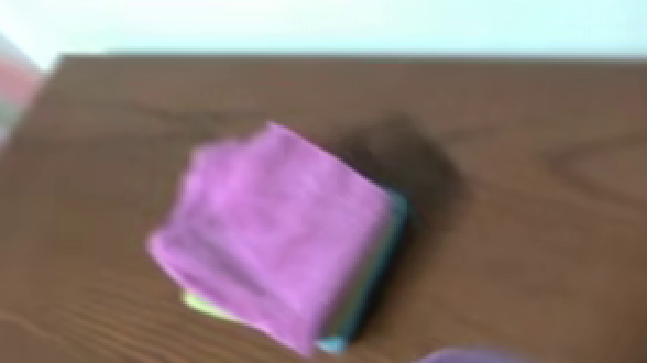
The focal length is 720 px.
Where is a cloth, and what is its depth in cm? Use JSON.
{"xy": [271, 229], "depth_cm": 52.1}
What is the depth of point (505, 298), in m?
0.531
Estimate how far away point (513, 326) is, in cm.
51.6
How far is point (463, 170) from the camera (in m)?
0.604
